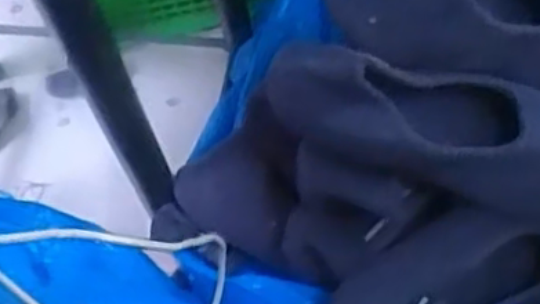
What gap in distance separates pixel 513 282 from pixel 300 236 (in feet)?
0.50

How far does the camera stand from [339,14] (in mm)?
514

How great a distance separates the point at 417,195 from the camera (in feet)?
1.88

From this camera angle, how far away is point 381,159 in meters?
0.53

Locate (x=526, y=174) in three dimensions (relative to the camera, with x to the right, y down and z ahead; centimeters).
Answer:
(17.3, 1.5, 54.1)

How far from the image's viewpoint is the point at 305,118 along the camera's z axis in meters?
0.52

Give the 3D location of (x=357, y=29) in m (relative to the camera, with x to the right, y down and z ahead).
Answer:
(0.055, -0.076, 0.511)

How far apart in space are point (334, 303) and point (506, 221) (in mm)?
132

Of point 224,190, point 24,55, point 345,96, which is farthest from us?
point 24,55

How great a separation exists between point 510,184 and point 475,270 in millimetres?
63

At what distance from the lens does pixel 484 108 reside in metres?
0.56

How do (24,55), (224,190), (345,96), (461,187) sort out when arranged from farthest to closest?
(24,55) > (224,190) > (461,187) > (345,96)

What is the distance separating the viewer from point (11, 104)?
38.53 inches

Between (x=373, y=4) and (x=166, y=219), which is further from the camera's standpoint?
(x=166, y=219)

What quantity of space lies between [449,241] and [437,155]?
0.07 m

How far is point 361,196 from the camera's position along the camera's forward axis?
54.3cm

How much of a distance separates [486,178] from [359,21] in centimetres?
13.7

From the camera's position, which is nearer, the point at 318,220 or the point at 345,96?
the point at 345,96

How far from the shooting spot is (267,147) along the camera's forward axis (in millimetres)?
601

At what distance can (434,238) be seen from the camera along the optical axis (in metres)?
0.56

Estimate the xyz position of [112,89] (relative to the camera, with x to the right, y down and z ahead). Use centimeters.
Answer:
(-10.0, -4.0, 53.8)

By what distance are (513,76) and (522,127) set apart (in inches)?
1.51
